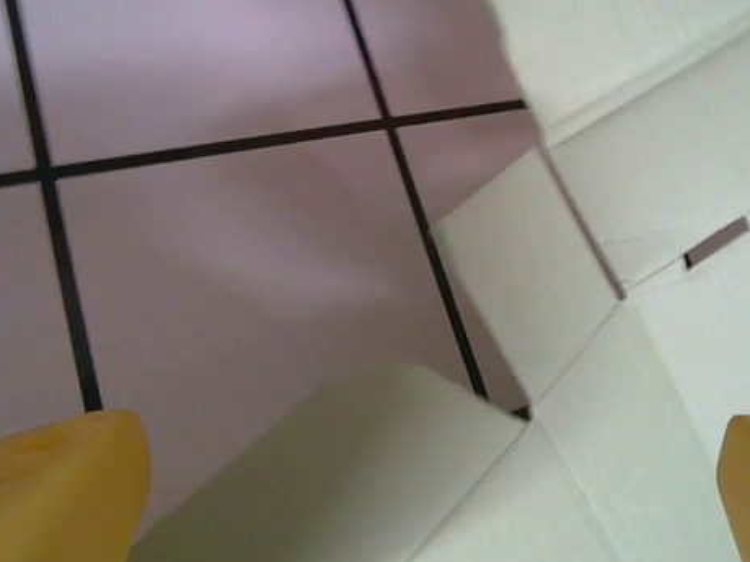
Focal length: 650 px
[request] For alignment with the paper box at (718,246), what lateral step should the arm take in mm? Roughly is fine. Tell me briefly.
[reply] 73 millimetres to the right, more or less.
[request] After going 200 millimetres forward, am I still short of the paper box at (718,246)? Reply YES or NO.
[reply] NO
